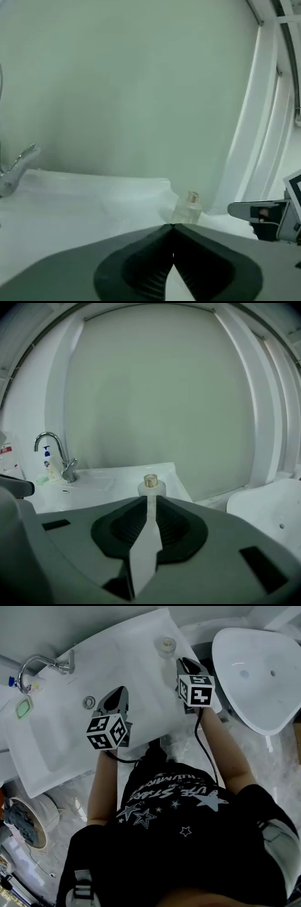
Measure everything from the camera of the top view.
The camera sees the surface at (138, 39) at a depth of 47.8 centimeters.
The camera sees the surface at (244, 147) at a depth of 107.2 centimeters.
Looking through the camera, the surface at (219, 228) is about 34.3 centimeters away.
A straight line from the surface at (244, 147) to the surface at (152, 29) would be 113.0 centimeters long.
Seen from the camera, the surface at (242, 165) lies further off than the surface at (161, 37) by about 54.1 centimeters.
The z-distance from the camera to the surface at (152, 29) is 49.1 centimeters.
